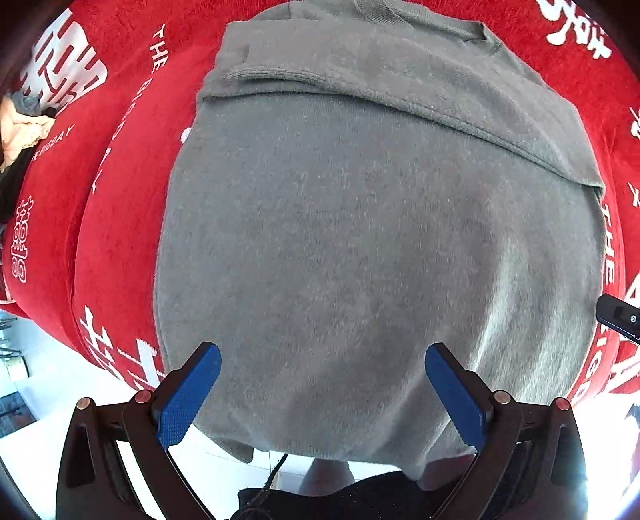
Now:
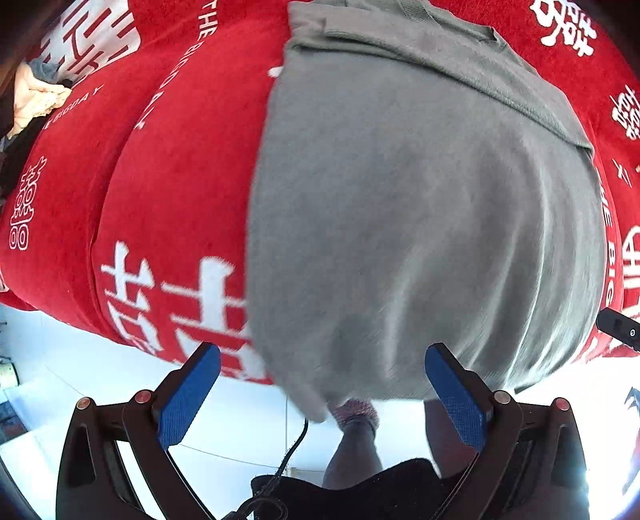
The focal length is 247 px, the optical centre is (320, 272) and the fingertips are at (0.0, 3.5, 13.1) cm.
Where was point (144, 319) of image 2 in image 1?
[112, 367]
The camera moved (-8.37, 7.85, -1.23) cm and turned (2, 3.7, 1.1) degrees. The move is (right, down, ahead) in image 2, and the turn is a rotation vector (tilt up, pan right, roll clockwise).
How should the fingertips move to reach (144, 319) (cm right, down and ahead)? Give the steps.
Match in image 1: (112, 367)
Lens distortion: too large to triangulate
Estimated depth ≈ 18.7 cm
Right of the camera ≈ -16.7 cm
Down from the camera ≈ 4.4 cm
From the fingertips = (right, down, depth) − fingertips = (-16.7, 4.4, 18.7) − (0.0, 3.5, 13.1) = (-16.7, 0.9, 5.6) cm
Between the fingers? no
